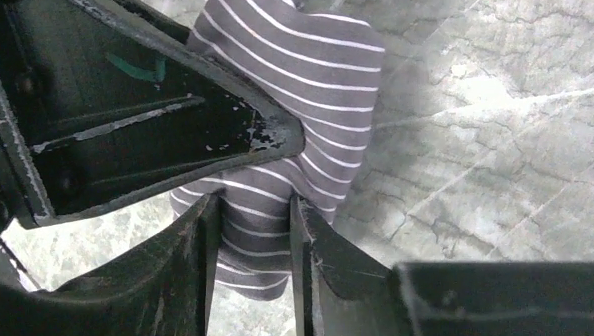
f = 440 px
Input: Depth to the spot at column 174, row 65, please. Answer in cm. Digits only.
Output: 12.1
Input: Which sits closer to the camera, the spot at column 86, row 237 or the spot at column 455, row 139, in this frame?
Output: spot at column 455, row 139
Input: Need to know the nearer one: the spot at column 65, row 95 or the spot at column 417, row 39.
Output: spot at column 65, row 95
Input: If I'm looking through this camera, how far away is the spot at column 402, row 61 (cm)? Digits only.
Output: 14.9
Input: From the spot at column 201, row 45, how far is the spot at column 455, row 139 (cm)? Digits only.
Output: 8.7
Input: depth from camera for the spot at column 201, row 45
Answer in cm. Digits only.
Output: 13.1
